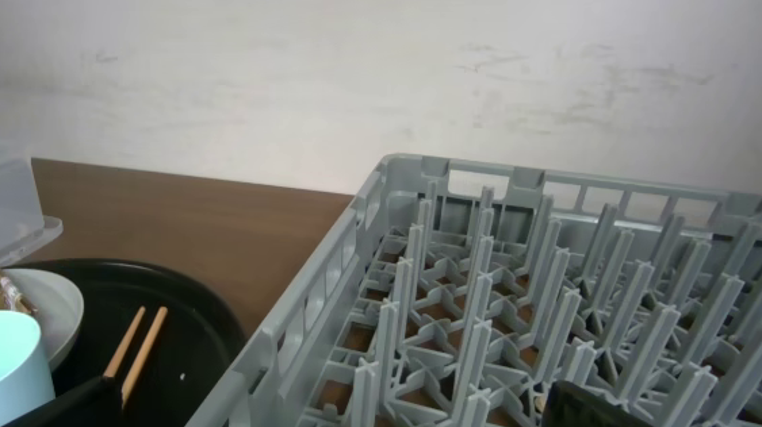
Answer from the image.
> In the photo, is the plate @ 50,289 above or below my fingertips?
In the photo, the plate @ 50,289 is above the fingertips.
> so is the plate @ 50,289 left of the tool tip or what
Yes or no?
yes
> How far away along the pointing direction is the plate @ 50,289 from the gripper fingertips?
About 25.4cm along the axis.
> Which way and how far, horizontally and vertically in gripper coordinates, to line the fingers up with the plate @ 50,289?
Go 24.5cm to the left and 12.5cm down.
